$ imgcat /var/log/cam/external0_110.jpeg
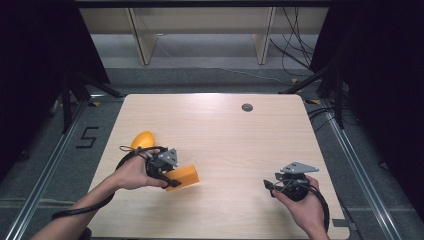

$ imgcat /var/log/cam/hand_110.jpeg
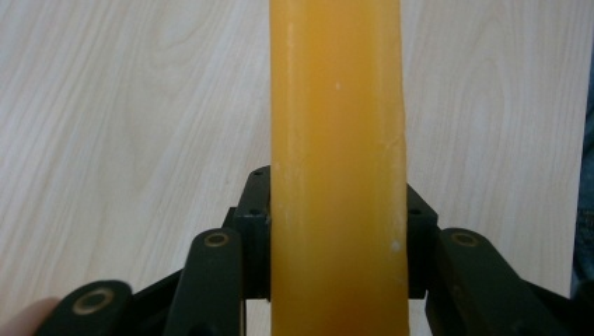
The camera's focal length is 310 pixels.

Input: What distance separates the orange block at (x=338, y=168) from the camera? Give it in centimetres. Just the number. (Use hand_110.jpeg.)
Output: 7.0
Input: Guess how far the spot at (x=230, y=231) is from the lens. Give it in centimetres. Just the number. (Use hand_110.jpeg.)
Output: 7.6
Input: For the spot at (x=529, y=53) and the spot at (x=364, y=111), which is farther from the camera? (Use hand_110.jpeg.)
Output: spot at (x=529, y=53)
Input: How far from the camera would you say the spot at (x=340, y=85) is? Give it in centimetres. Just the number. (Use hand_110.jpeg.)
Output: 7.1
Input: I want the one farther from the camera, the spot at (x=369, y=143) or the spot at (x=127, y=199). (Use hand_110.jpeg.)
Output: spot at (x=127, y=199)
